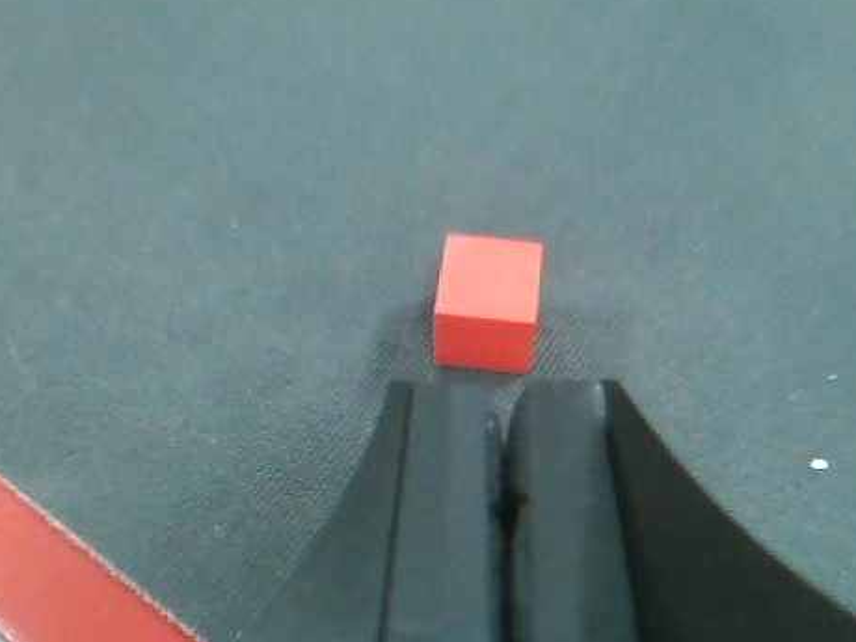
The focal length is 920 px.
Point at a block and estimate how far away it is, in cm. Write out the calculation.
Position in the image: (488, 302)
Edge pixels: (481, 368), (493, 237)
Size in the image = sqrt((493 - 481)**2 + (368 - 237)**2) = 132 px
Physical size ~ 4.5 cm
Depth = focal length * physical size / size in the image = 920 * 4.5 / 132 = 31.4 cm
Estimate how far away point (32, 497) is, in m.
0.292
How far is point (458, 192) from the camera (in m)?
0.376
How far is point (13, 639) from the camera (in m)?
0.265
